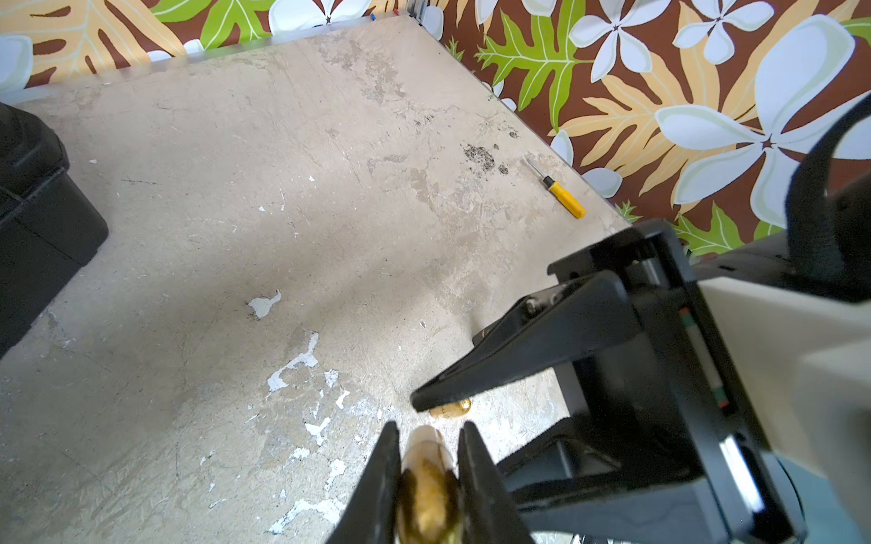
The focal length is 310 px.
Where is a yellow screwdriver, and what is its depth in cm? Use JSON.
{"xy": [555, 187], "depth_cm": 52.5}
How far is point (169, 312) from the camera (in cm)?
28.4
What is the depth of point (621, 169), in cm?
59.5
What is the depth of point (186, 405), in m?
0.260
